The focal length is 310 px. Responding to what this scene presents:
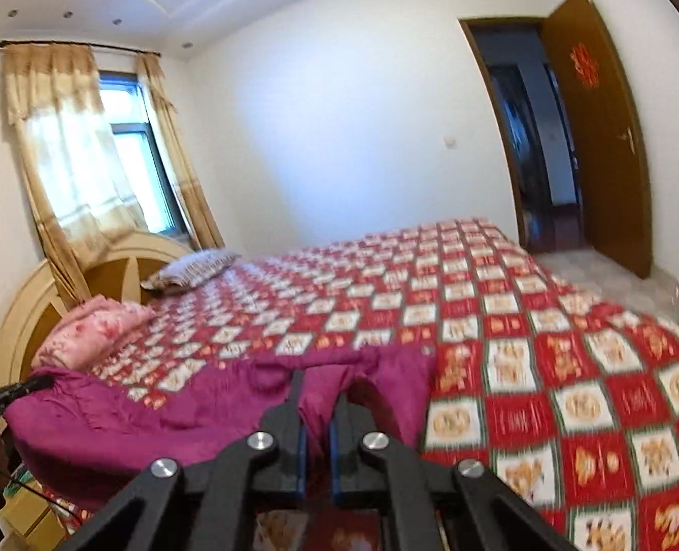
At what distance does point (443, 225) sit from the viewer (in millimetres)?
1491

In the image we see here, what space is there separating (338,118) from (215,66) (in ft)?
4.437

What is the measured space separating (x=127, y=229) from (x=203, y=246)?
0.694m

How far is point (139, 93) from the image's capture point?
1883 mm

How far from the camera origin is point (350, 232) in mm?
2631

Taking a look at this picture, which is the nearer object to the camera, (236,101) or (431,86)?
(431,86)

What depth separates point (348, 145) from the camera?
2.392m

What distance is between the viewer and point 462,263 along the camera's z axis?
0.924 m

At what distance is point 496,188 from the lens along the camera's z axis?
7.316ft

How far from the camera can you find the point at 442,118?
2.148 meters

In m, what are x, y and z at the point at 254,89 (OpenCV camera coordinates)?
(-0.713, -1.681, 2.350)

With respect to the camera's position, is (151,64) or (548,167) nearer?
(151,64)

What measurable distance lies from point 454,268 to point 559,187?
386.4cm

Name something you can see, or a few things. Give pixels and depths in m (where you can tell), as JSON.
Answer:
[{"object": "jacket", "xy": [130, 412]}, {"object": "quilt", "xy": [551, 362], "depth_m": 0.397}]

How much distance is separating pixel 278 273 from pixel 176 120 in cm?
175.0

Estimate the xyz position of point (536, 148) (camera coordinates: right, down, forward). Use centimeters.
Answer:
(264.2, -173.3, 329.7)

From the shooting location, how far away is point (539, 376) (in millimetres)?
384

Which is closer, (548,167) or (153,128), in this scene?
(153,128)
